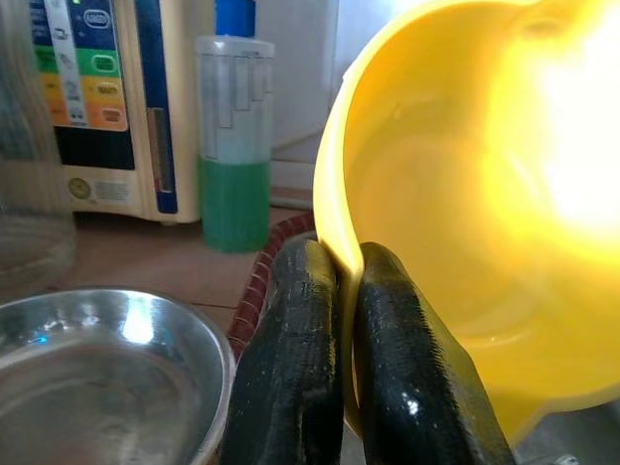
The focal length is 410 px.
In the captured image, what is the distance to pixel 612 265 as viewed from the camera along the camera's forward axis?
13.5cm

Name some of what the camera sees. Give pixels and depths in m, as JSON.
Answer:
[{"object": "steel dish", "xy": [89, 373], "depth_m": 0.209}]

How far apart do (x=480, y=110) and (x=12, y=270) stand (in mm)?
293

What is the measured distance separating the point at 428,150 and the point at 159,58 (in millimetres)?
230

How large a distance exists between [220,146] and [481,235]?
0.715 feet

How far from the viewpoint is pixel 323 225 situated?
0.09m

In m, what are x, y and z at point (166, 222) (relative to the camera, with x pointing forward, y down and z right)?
(0.376, -0.010, -0.136)

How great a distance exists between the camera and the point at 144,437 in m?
0.18

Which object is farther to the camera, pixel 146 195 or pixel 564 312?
pixel 146 195

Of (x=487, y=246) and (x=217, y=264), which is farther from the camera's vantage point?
(x=217, y=264)

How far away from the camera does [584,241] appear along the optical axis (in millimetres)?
143

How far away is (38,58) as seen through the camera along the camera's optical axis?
29.7cm

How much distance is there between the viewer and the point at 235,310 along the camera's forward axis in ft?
0.91

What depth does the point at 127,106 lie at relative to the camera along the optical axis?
0.31 metres

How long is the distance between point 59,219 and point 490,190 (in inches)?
11.07

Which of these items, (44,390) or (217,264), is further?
(217,264)

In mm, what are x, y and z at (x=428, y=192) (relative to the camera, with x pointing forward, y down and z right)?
(151, -15, 45)

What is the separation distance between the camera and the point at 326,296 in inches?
2.76
